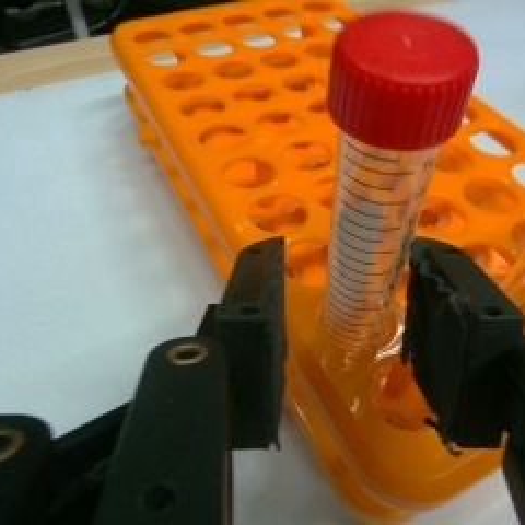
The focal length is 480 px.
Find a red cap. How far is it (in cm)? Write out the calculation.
Location: (405, 57)
Opposite edges: (330, 70), (469, 90)
Size in pixels = √((469 - 330)² + (90 - 70)²) = 140 px
True size ≈ 1.9 cm
Depth = focal length · true size / size in pixels = 480 · 1.9 / 140 = 6.5 cm
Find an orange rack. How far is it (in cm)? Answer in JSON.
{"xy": [224, 64], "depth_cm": 21.1}
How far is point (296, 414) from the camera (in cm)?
14.3
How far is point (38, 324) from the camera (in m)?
0.174
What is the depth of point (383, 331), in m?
0.110
